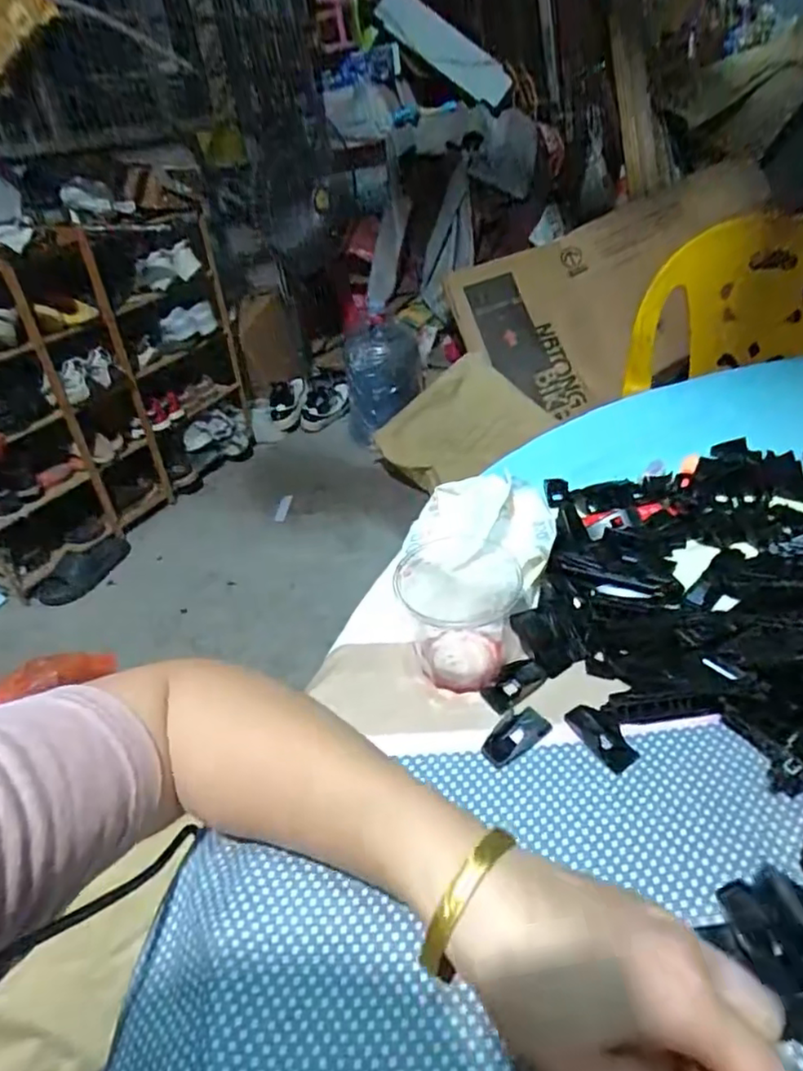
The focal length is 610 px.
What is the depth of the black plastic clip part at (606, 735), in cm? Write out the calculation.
Edges: (578, 705), (630, 766)
Physical size: about 4.4 cm
Size in the image = sqrt((630 - 578)^2 + (766 - 705)^2) = 80 px
Distance = focal length * physical size / size in the image = 610 * 4.4 / 80 = 33.5 cm
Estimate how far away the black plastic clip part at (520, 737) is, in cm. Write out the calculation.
Edges: (485, 758), (538, 713)
Physical size: about 3.9 cm
Size in the image = sqrt((538 - 485)^2 + (758 - 713)^2) = 70 px
Distance = focal length * physical size / size in the image = 610 * 3.9 / 70 = 34.0 cm
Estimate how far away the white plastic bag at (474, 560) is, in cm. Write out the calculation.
Edges: (401, 551), (550, 551)
Physical size: about 10.6 cm
Size in the image = 550 - 401 = 149 px
Distance = focal length * physical size / size in the image = 610 * 10.6 / 149 = 43.4 cm
